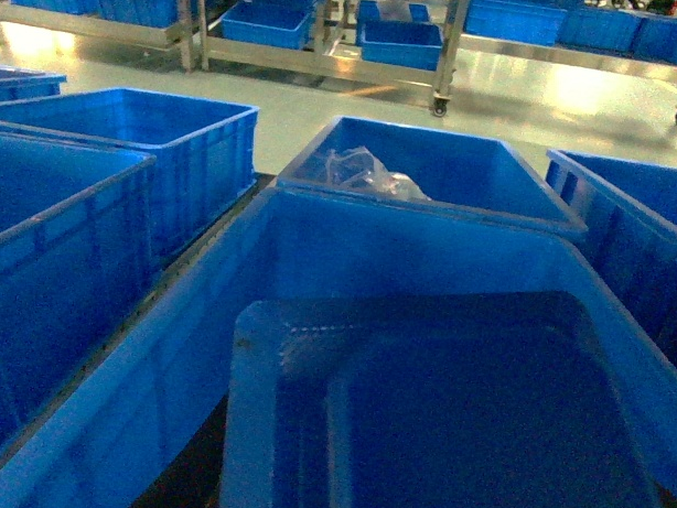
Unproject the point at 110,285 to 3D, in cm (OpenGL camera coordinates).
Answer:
(-24.1, -3.4, -47.2)

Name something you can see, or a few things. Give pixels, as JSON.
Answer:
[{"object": "large empty blue bin", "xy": [345, 239]}]

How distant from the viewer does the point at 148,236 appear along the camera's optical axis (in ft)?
1.77

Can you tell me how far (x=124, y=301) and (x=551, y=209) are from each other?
52.1cm

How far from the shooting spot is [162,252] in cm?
61.1

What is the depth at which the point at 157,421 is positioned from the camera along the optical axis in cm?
25.6

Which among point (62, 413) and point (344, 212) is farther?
point (344, 212)

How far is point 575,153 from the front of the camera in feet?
2.85

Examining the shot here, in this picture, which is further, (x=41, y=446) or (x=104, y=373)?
(x=104, y=373)

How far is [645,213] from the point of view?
0.52 metres

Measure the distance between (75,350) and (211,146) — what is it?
398 mm

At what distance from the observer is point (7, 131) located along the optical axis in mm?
569

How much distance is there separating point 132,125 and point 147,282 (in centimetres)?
55.6

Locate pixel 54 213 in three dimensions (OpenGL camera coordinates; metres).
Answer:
(-0.233, 0.034, -0.368)

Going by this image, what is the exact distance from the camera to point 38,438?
0.17 m

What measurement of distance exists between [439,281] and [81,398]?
1.239ft

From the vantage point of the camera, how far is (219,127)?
2.417 feet

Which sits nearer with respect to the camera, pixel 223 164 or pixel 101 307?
pixel 101 307
